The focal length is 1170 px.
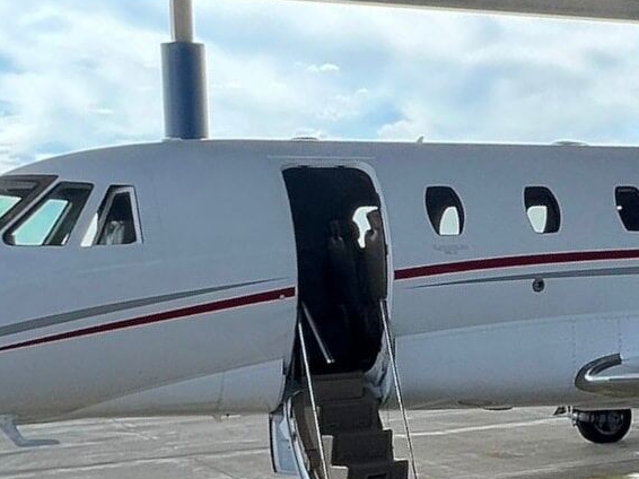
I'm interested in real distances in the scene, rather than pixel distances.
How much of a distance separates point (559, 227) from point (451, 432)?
5.32 m

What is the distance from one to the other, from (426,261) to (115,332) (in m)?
2.16

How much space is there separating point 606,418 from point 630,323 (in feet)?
11.4

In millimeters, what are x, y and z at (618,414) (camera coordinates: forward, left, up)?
(11804, -3066, -1801)

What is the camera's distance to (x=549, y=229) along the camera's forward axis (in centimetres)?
857

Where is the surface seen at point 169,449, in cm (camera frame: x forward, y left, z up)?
(1291, 158, -225)

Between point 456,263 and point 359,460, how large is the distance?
1.63 metres

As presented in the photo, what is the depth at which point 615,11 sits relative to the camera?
27.3 metres

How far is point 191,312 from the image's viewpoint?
7.59 m

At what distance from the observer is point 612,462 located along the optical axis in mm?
10624

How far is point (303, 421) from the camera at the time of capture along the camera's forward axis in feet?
25.9

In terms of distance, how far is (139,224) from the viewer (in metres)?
7.68

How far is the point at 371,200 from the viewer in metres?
8.91

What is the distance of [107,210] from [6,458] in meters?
6.17

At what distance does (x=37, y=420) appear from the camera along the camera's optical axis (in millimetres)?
7853

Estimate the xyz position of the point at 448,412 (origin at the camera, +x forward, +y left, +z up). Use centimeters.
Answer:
(1558, -173, -232)

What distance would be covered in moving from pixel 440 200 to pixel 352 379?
1.43 metres

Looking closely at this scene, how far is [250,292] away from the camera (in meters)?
7.73
